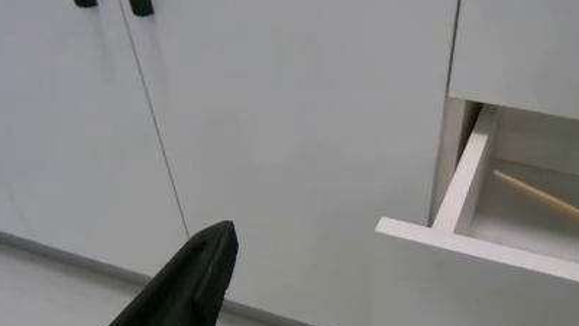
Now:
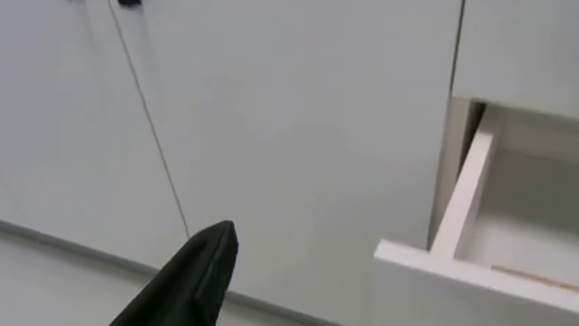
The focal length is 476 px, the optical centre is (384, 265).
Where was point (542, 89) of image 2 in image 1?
[533, 89]
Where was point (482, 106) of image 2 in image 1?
[478, 108]
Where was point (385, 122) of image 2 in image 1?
[384, 124]
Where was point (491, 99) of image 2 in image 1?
[484, 101]
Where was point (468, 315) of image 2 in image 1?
[467, 290]
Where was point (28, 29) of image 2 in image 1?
[41, 41]
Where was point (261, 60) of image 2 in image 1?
[265, 66]
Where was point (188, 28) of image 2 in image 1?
[196, 36]
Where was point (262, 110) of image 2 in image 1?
[265, 115]
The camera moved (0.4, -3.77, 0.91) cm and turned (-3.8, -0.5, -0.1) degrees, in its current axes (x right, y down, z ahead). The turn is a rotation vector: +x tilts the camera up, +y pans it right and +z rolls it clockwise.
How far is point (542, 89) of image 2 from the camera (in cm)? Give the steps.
Match in image 1: (533, 89)
Lens distortion: small
Without the rotation = (533, 89) rotated by (3.8, 0.5, 0.1) degrees = (542, 52)
Shift in y = 52 - 89 = -37 px
Pixels from centre = 52 - 265 = -213 px
Depth = (focal length * move down - pixels from centre * move ahead) / shift = (476 * (-3.77) - (-213) * 0.91) / (-37) = (-1794.52 - (-193.83)) / (-37) = -1600.69 / (-37) = 43.3 cm
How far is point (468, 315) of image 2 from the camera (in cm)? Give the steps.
Match in image 1: (467, 290)
Lens distortion: small
Without the rotation = (467, 290) rotated by (3.8, 0.5, 0.1) degrees = (471, 259)
Shift in y = 259 - 315 = -56 px
Pixels from centre = 259 - 265 = -6 px
Depth = (focal length * move down - pixels from centre * move ahead) / shift = (476 * (-3.77) - (-6) * 0.91) / (-56) = (-1794.52 - (-5.46)) / (-56) = -1789.06 / (-56) = 31.9 cm
